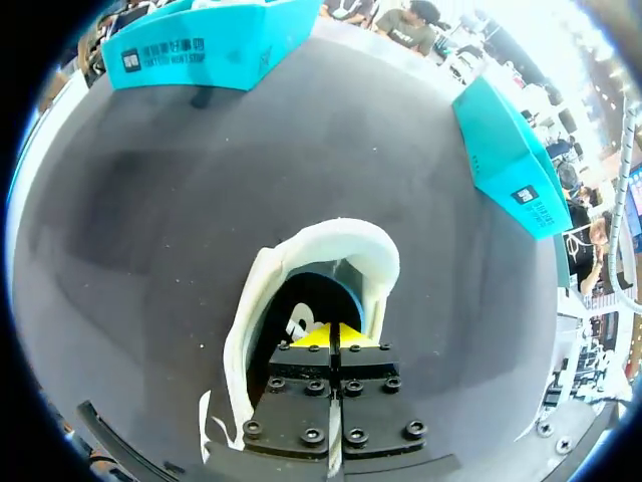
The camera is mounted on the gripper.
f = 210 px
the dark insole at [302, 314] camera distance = 11.3 cm
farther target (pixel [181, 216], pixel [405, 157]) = Pixel [405, 157]
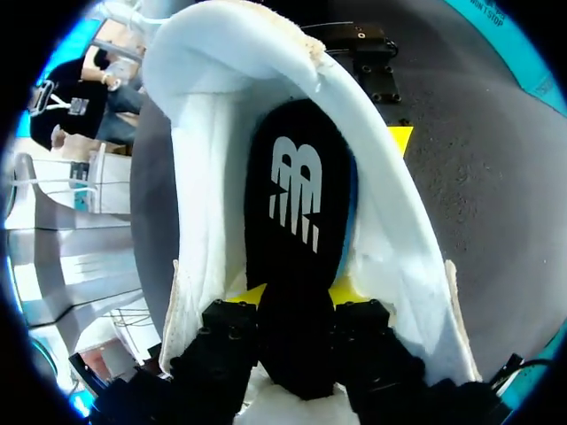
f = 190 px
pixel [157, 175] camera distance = 20.2 cm
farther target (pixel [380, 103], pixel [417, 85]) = Pixel [417, 85]
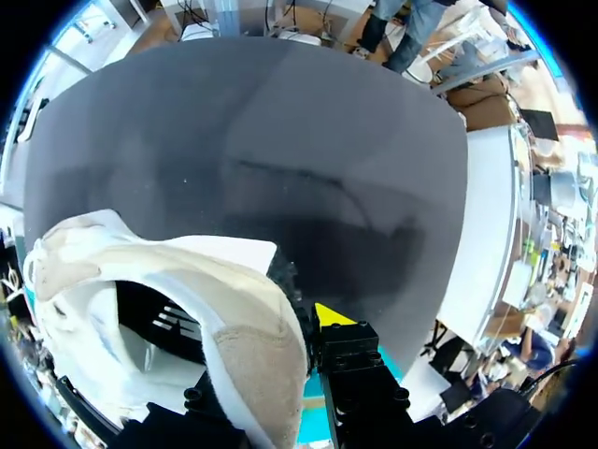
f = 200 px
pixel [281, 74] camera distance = 28.4 cm
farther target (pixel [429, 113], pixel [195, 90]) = Pixel [429, 113]
